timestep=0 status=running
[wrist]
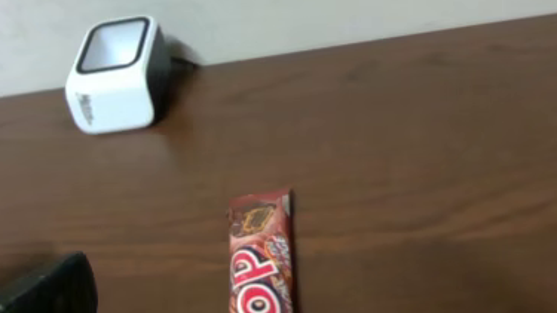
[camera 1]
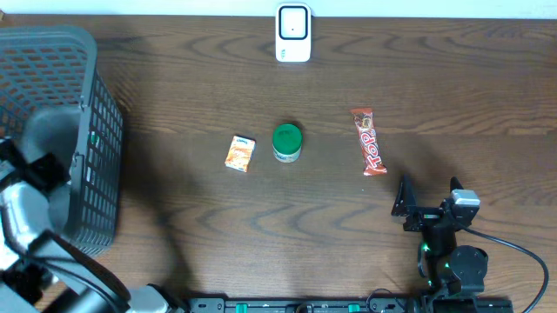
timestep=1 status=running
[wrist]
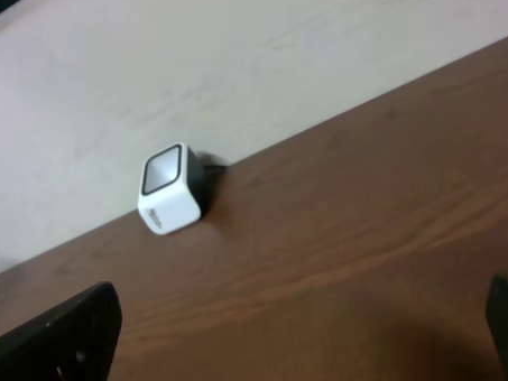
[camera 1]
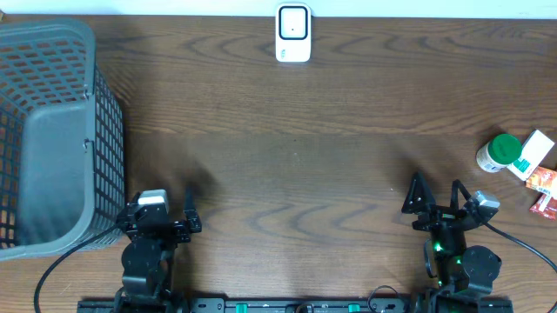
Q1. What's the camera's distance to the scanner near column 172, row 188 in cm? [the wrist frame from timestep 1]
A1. 51.0cm

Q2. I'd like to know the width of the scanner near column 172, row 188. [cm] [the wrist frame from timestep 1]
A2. 11.4cm

